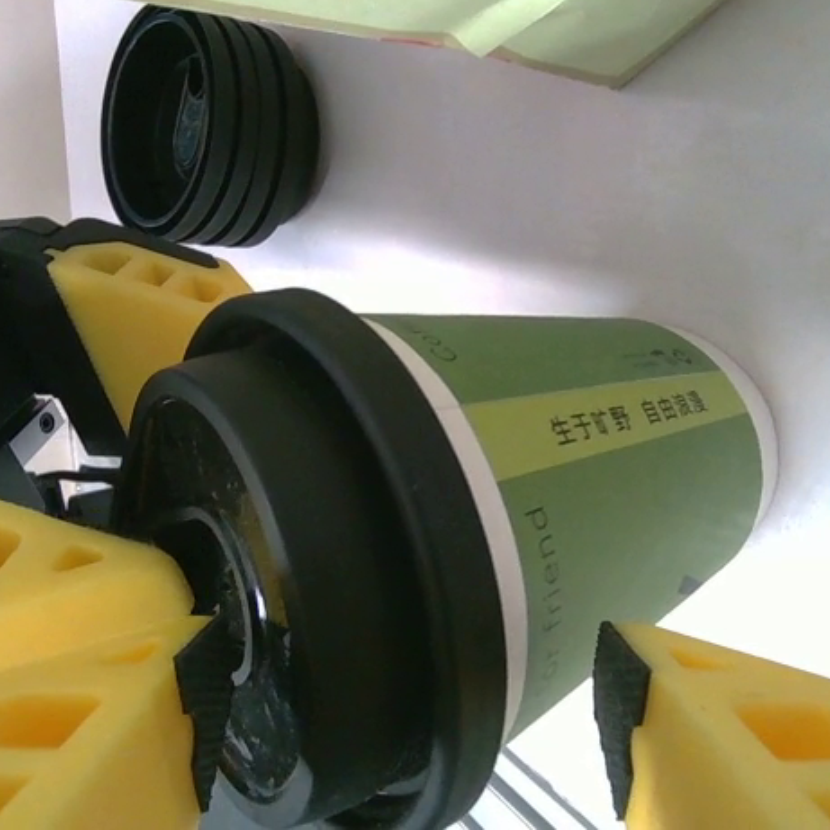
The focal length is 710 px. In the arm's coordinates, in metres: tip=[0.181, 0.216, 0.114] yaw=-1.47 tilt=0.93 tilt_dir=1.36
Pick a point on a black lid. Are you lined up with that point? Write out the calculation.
Black lid: at (292, 456)
Going straight down, the gripper lands at: (413, 650)
Offset right in the picture ≈ -0.009 m
Offset up in the picture ≈ 0.027 m
Picture right, in the arm's axes = (cos(yaw), sin(yaw)) = (cos(-1.47), sin(-1.47)) = (0.101, -0.995)
Picture up, in the arm's axes = (-sin(yaw), cos(yaw)) = (0.995, 0.101)
Move = offset right × picture right + offset up × picture up = -0.009 × (0.101, -0.995) + 0.027 × (0.995, 0.101) = (0.026, 0.012) m
Target = tip + move = (0.181, 0.216) + (0.026, 0.012) = (0.207, 0.228) m
Length of the move = √(0.026² + 0.012²) = 0.029 m
Lined up (within 0.02 m)? 0.029 ≥ 0.02, so no
